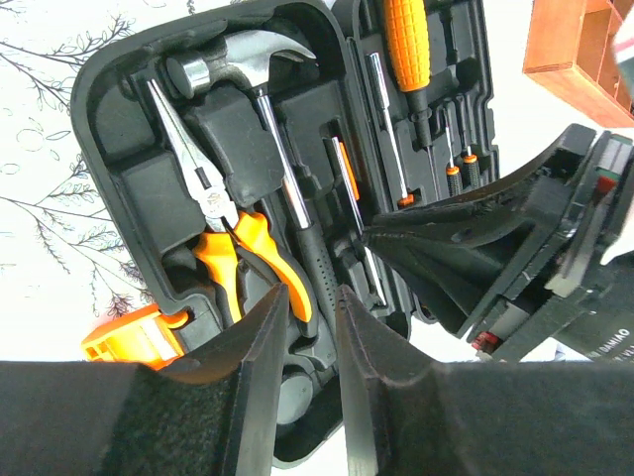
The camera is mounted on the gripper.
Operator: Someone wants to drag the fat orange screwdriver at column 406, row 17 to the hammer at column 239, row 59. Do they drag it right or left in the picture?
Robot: Left
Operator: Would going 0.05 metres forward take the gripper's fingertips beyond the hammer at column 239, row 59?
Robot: No
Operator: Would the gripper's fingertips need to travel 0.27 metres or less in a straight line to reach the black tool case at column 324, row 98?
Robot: Yes
